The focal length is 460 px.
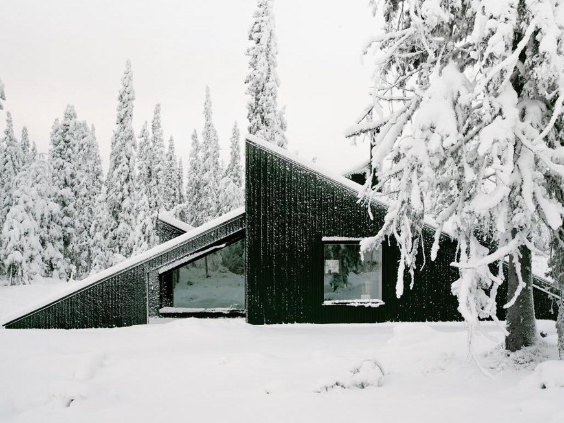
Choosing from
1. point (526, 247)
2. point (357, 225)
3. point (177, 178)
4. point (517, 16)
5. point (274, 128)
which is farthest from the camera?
point (177, 178)

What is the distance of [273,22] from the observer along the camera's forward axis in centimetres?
2840

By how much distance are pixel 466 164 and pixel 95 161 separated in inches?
1769

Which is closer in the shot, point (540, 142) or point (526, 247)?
point (540, 142)

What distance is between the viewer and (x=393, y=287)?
43.6ft

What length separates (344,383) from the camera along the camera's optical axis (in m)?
7.31

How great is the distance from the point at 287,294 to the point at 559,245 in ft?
25.0

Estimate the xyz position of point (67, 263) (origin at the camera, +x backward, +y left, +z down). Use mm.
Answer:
(-33065, 15317, 3691)

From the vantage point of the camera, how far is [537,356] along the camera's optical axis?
773 cm

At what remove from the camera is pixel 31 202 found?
29.4 m

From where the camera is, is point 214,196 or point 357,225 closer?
point 357,225

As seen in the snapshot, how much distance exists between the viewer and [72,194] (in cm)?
3416

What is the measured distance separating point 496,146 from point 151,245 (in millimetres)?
29672

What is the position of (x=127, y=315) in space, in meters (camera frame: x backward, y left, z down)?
(-13.34, 4.45, 2.98)

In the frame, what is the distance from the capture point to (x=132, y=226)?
3168 cm

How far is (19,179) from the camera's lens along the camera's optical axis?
98.2ft

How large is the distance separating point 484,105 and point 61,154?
110 feet

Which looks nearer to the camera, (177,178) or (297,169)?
(297,169)

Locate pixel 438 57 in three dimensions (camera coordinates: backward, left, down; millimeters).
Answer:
(-7387, -2532, -2479)

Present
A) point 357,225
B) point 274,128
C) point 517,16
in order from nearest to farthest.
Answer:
point 517,16
point 357,225
point 274,128

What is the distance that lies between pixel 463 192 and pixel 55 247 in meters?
31.7

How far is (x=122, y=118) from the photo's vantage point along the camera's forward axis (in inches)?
1258

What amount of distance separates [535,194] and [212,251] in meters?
10.7
